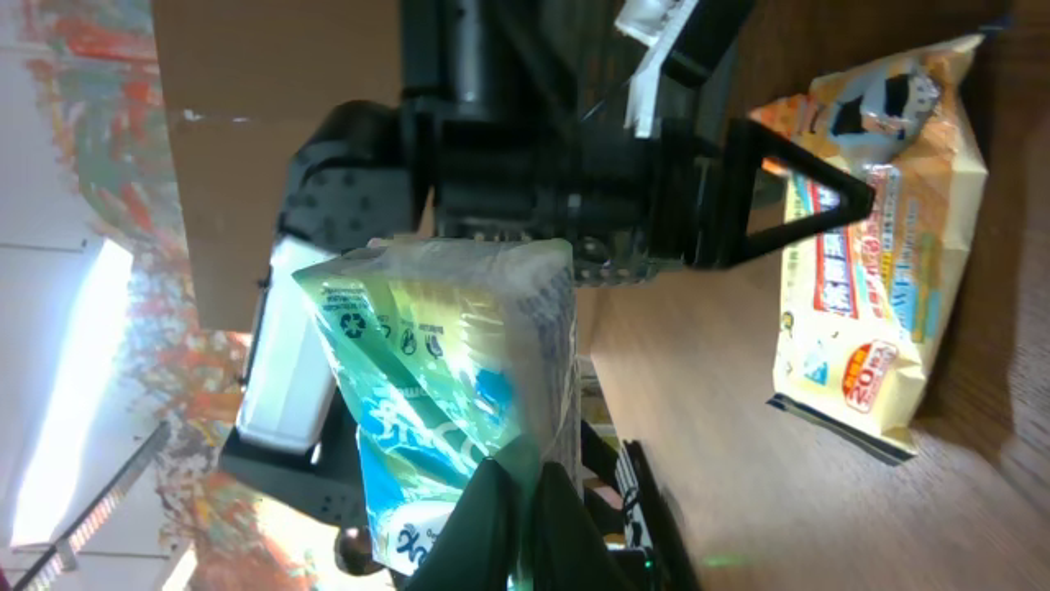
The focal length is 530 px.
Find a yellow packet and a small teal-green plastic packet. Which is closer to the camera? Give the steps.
Yellow packet: pixel (870, 276), depth ≈ 27.7 cm
Small teal-green plastic packet: pixel (447, 312), depth ≈ 8.5 cm
Comparison: 8.5 < 27.7
Closer: small teal-green plastic packet
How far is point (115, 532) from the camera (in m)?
2.40
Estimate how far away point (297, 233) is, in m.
0.27
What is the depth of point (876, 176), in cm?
27.1
